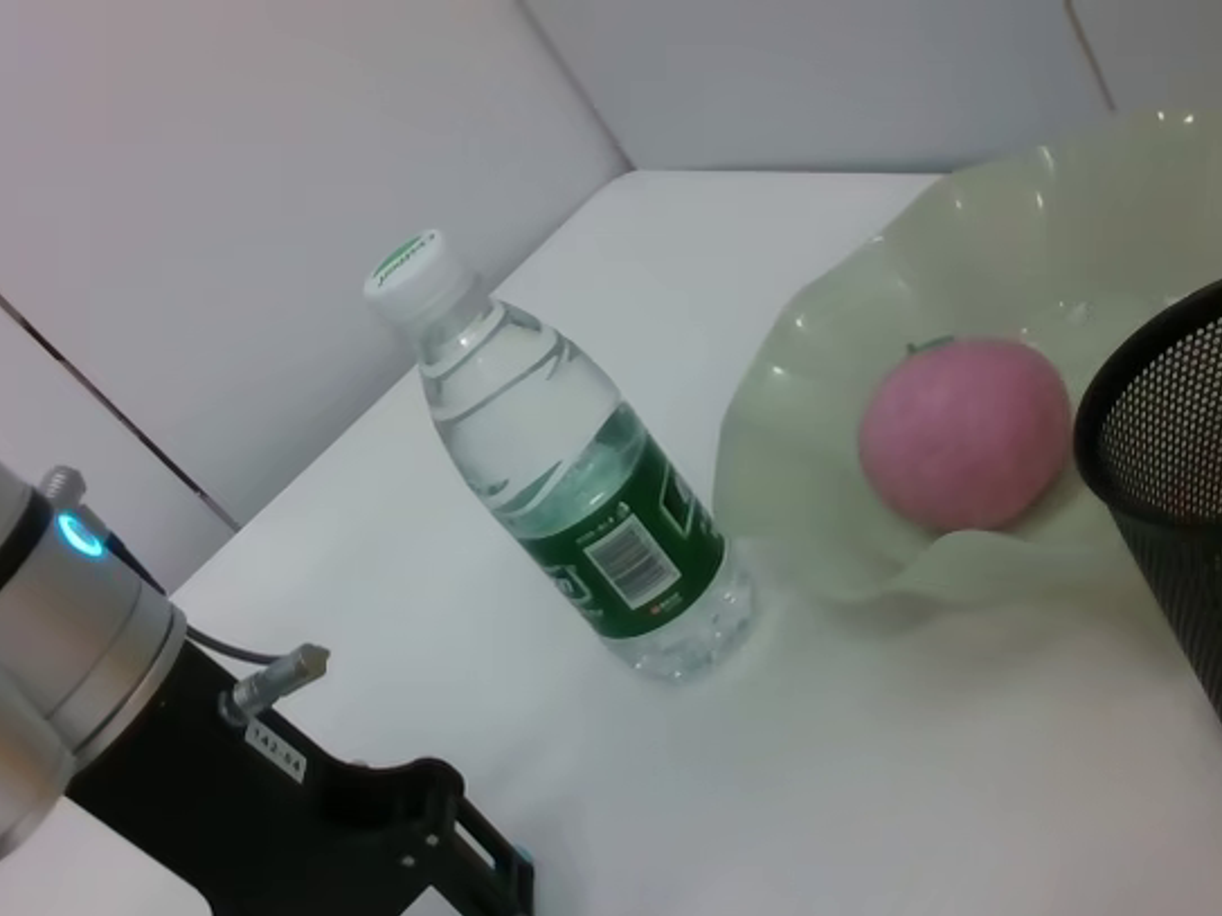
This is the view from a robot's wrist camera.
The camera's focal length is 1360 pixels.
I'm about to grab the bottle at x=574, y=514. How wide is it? 5.8 cm
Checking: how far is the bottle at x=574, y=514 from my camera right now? 44.6 cm
